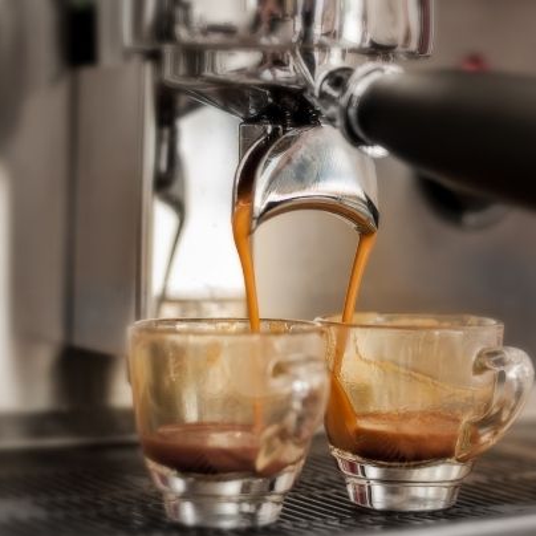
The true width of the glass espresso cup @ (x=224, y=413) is 6.3 cm.
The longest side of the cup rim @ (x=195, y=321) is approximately 6.1 cm.
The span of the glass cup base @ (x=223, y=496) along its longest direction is 3.7 cm.
